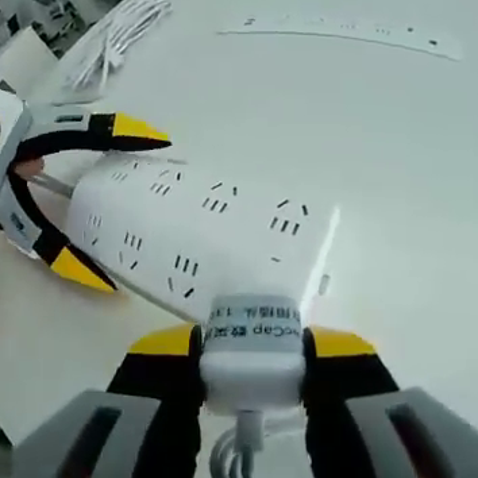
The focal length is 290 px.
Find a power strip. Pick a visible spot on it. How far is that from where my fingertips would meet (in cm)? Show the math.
Where the fingertips would meet: pixel (277, 319), depth ≈ 12.8 cm
Power strip: pixel (189, 235), depth ≈ 17.2 cm
Forward = object depth − fingertip depth = 17.2 − 12.8 = 4.4 cm
Right of the fingertips ≈ -5.1 cm
Down from the fingertips ≈ -3.6 cm
Distance = √(forward² + right² + down²) = √(4.4² + (-5.1)² + (-3.6)²) = 7.6 cm
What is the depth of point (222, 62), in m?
0.293
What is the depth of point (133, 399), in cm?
5.6
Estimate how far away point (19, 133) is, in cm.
16.3
